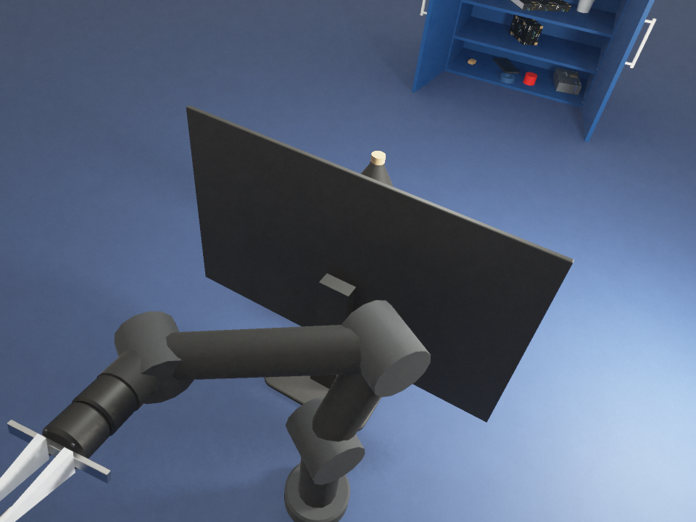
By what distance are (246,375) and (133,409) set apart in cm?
13.5

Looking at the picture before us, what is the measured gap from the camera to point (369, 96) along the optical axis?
1.974 metres

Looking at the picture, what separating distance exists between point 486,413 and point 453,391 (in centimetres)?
6.3

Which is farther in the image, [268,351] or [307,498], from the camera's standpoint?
[307,498]

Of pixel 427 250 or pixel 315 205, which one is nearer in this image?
pixel 427 250

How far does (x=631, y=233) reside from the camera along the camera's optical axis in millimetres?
1515

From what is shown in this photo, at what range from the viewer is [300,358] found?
640mm

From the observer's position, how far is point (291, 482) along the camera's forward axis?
33.82 inches

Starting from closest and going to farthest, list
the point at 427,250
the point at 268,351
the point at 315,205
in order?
the point at 268,351
the point at 427,250
the point at 315,205

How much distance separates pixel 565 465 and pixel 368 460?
1.195 feet

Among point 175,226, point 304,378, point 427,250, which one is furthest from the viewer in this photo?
point 175,226

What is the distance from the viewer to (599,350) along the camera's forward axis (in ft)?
3.868

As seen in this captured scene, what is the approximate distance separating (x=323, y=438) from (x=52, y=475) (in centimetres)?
31.8

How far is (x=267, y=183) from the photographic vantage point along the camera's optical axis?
0.819m

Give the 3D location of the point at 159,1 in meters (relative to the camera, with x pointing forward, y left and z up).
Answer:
(2.474, 0.883, 1.216)

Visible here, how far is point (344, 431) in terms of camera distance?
0.693m

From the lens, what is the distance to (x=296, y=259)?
89.1 cm

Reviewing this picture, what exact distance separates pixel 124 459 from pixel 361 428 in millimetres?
411

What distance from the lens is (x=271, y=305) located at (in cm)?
100.7

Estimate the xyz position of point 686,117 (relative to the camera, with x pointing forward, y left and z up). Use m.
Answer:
(2.126, -1.362, 0.575)

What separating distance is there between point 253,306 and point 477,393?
535mm

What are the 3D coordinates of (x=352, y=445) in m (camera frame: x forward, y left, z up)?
(0.707, -0.006, -0.247)

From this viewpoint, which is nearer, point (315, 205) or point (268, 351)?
point (268, 351)
